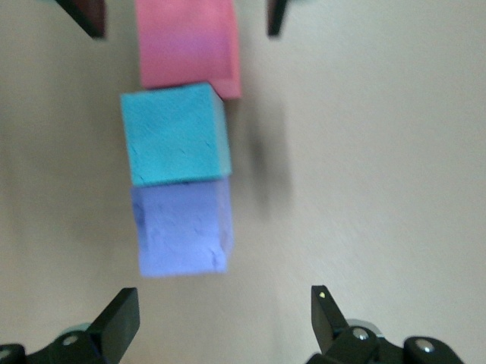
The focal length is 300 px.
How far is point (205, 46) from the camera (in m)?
0.181
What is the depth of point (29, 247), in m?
0.267
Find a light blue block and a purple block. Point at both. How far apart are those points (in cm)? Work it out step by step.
Light blue block: pixel (176, 134), depth ≈ 18.5 cm
Purple block: pixel (183, 219), depth ≈ 19.2 cm
Difference across the image ≈ 5.4 cm
Depth difference = 19.2 − 18.5 = 0.7 cm
Distance = √(difference across the image² + depth difference²) = √(5.4² + 0.7²) = 5.4 cm
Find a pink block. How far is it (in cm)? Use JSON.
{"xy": [187, 37], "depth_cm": 18.1}
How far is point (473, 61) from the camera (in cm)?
22.5
